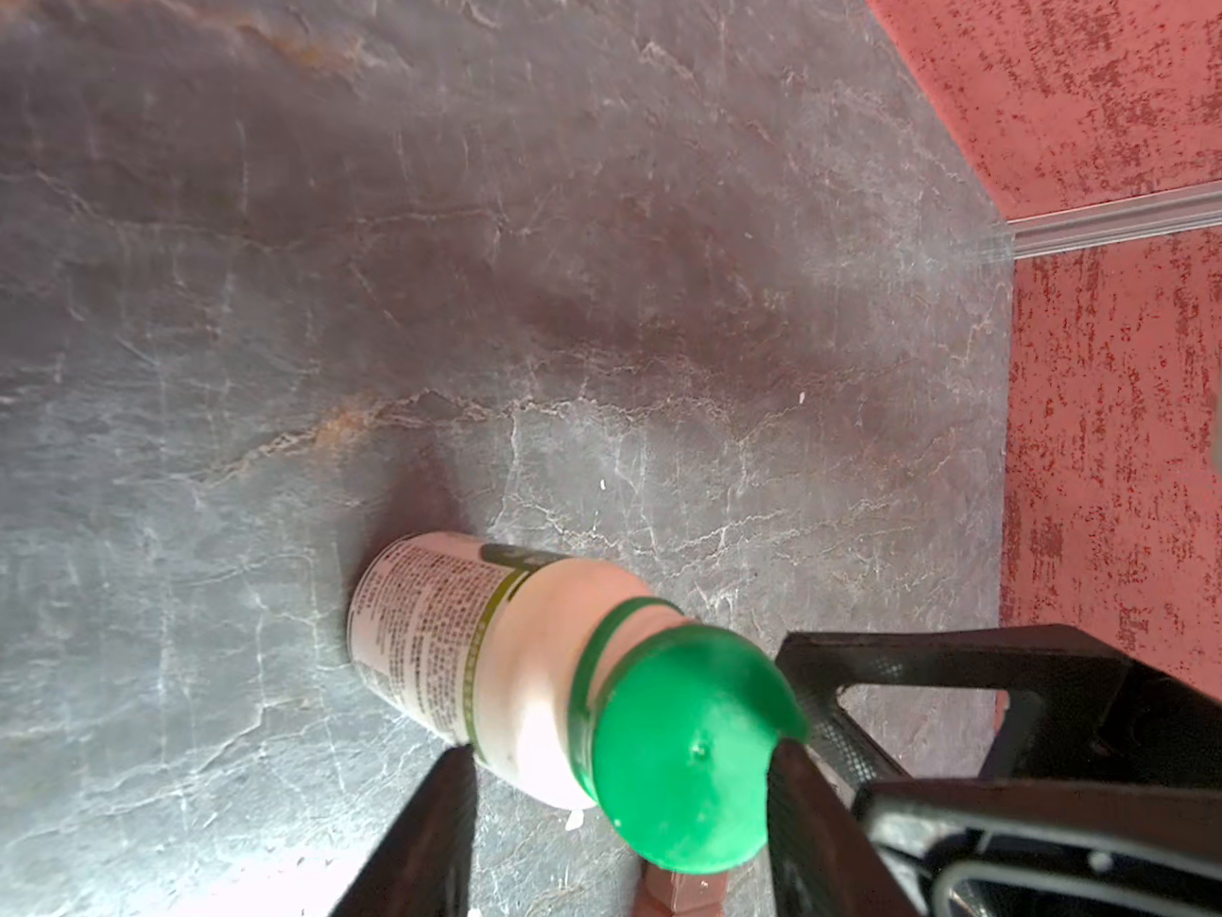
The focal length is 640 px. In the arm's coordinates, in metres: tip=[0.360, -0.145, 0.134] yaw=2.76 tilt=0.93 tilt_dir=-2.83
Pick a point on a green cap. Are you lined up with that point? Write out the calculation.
Green cap: at (689, 746)
Spot straight below the gripper: (302, 633)
Offset right in the image: about 0.021 m
Offset up in the image: about -0.002 m
Image right, in the arm's axes = (cos(yaw), sin(yaw)) = (cos(2.76), sin(2.76)) = (-0.928, 0.372)
Image up, in the arm's axes = (-sin(yaw), cos(yaw)) = (-0.372, -0.928)
Move = offset right * image right + offset up * image up = 0.021 * (-0.928, 0.372) + (-0.002) * (-0.372, -0.928) = (-0.019, 0.010) m
Target = tip + move = (0.360, -0.145) + (-0.019, 0.010) = (0.341, -0.135) m
Distance to move = sqrt((-0.019)^2 + 0.010^2) = 0.021 m
Lined up (within 0.02 m)? 0.021 >= 0.02, so no
